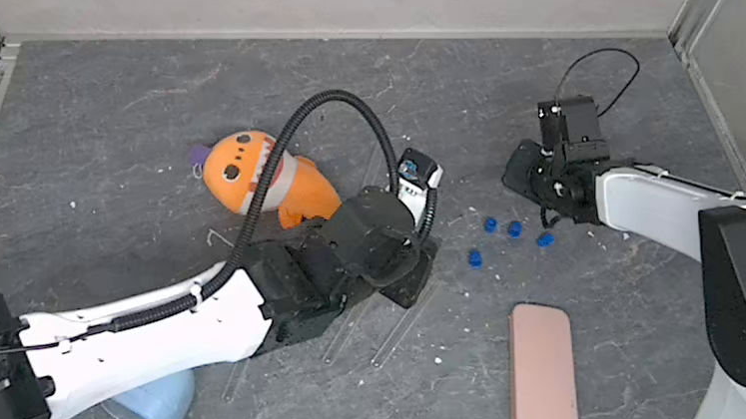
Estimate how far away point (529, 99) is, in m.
1.156
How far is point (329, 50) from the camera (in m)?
1.230
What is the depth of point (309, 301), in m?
0.581
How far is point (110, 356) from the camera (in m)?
0.473
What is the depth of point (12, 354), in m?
0.468
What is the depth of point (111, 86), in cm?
117.3
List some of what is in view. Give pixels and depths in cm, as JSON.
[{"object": "pink rectangular case", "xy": [543, 387], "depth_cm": 84.0}]
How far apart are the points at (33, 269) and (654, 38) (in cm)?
106.0
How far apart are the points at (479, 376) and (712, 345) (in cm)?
36.9
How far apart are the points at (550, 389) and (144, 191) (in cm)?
59.2
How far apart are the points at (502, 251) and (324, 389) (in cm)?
30.6
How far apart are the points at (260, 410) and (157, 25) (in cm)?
67.2
